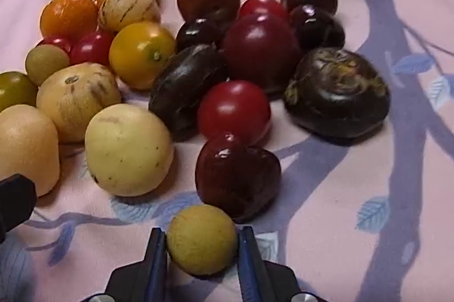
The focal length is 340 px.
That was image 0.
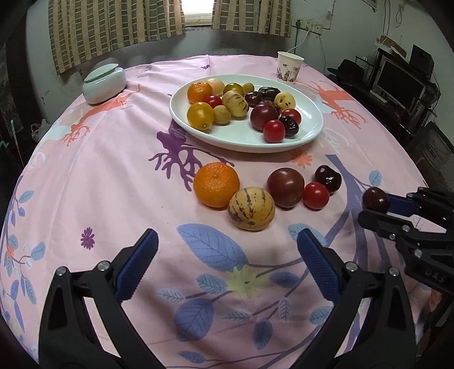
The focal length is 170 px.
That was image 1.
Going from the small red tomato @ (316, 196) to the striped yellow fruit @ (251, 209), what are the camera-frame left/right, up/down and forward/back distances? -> Left by 7.4cm / down by 0.6cm / back by 2.8cm.
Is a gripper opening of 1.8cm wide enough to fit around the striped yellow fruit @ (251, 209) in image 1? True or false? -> False.
